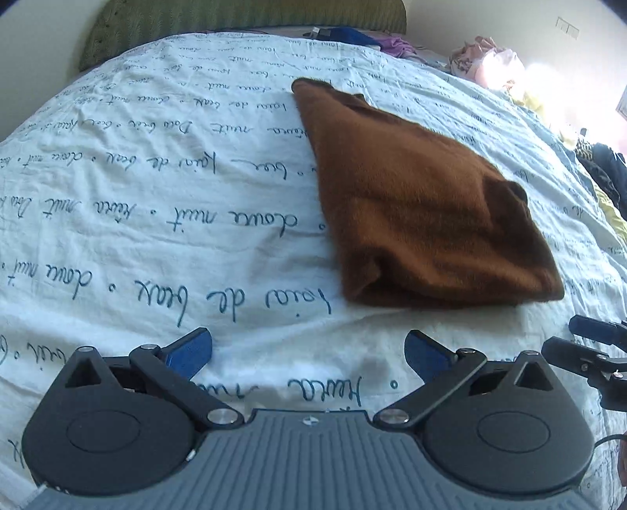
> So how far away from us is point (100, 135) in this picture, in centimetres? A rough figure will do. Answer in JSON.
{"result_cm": 24}
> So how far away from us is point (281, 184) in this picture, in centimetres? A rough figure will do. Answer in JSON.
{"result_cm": 23}
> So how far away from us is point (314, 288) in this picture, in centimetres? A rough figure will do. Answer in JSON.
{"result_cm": 17}
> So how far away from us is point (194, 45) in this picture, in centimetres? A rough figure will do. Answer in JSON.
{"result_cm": 46}
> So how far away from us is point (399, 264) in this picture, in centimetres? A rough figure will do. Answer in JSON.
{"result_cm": 15}
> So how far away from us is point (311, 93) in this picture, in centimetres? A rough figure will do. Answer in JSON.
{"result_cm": 32}
